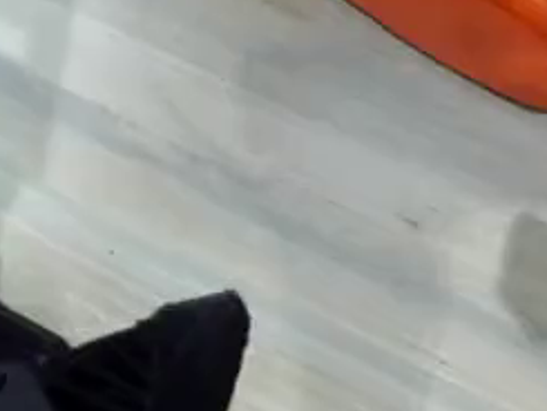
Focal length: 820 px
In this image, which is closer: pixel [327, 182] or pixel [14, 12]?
pixel [327, 182]
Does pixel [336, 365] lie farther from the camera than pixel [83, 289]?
no
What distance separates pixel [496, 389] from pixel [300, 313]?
about 0.119m
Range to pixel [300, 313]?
about 0.466m
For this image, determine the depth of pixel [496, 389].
about 0.414m
